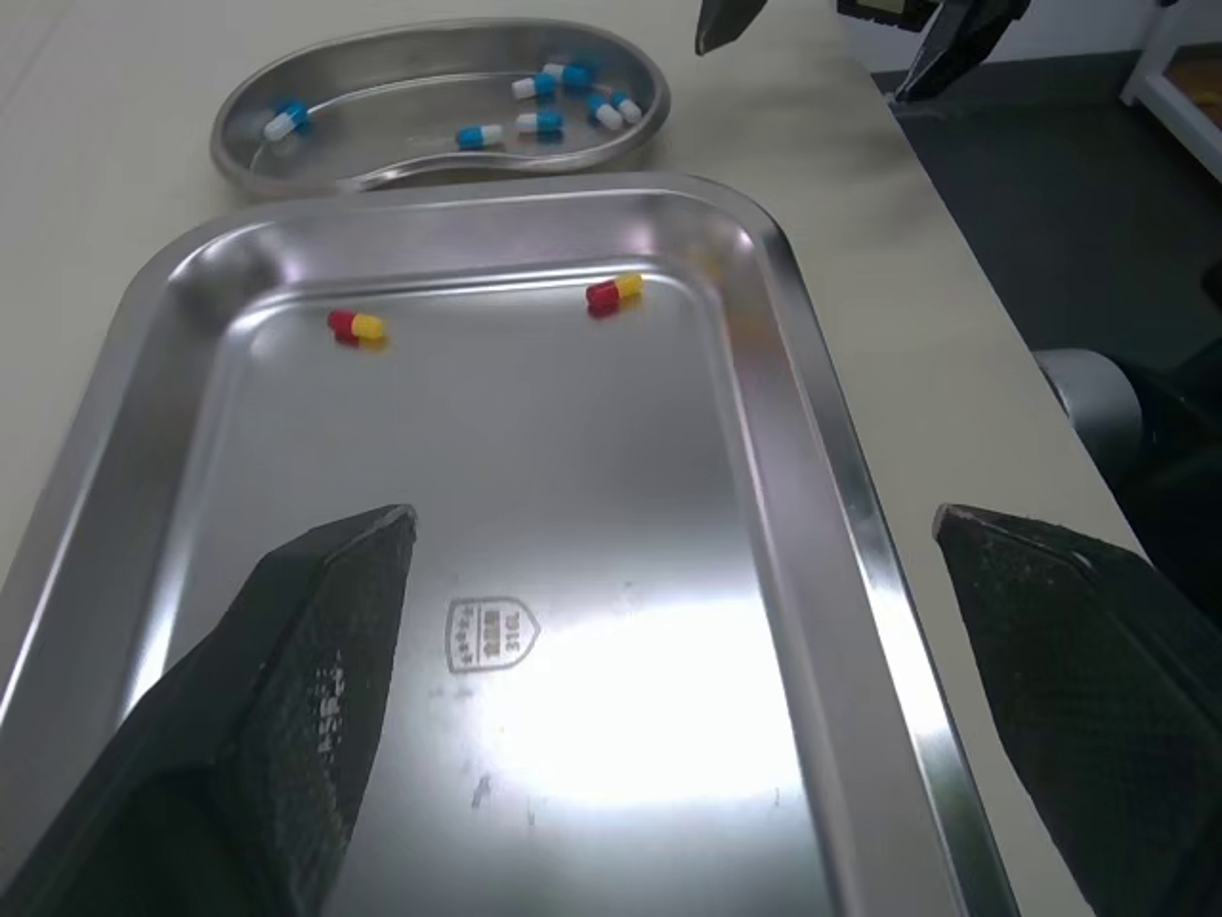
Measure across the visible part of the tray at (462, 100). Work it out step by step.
Physical size: about 18.2 cm
Edge pixels: (214, 124), (665, 82)
Size in the image = sqrt((665 - 214)^2 + (124 - 82)^2) = 453 px
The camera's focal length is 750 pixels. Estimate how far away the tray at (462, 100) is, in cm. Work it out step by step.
Distance from the camera = focal length * physical size / size in the image = 750 * 18.2 / 453 = 30.1 cm
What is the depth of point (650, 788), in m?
0.171
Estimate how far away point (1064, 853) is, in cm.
7.4
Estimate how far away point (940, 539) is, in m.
0.102
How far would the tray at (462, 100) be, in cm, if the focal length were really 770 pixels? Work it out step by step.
Distance from the camera = focal length * physical size / size in the image = 770 * 18.2 / 453 = 30.9 cm
